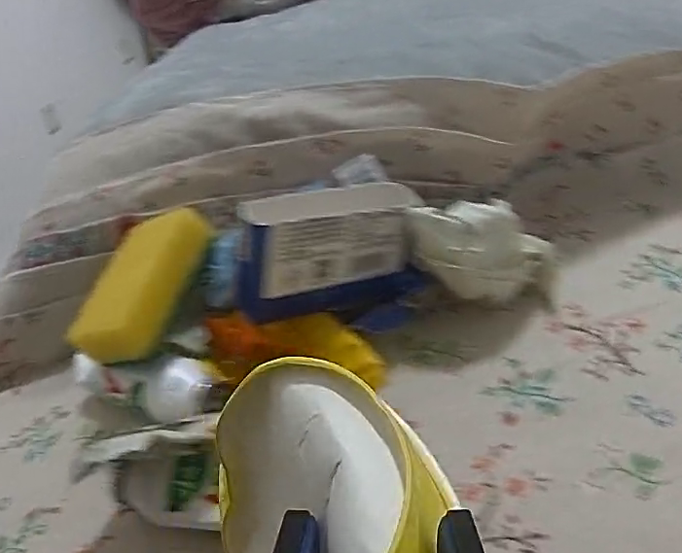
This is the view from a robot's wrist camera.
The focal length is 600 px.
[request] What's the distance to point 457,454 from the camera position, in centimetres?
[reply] 25.8 centimetres.
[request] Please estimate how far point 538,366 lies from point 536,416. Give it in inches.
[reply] 1.3 inches.
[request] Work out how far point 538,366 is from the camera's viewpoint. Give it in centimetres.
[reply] 28.9 centimetres.
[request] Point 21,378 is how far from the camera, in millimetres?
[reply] 398 millimetres.
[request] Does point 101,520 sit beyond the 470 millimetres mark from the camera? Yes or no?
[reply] No.
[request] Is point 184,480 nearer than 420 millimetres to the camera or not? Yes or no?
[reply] Yes.
